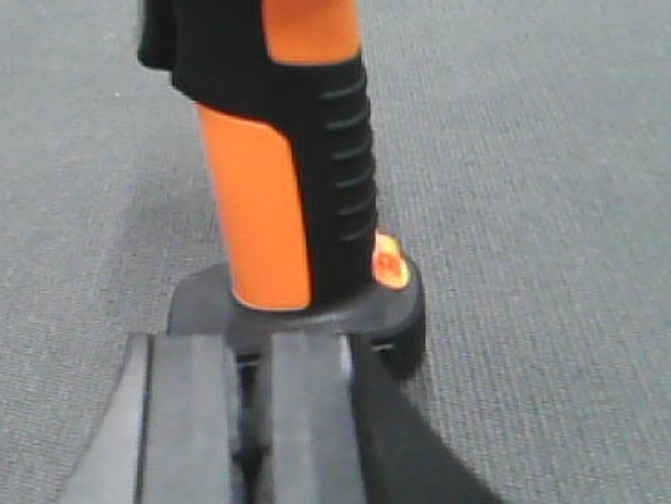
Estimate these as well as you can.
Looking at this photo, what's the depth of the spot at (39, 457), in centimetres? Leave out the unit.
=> 26.2
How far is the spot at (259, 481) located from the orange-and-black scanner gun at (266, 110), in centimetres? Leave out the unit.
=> 14.3
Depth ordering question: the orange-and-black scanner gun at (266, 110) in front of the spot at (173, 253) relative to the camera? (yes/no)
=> yes
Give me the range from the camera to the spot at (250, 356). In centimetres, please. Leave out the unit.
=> 24.7
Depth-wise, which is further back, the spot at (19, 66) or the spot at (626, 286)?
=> spot at (19, 66)
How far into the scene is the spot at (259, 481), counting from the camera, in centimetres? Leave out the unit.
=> 9.1
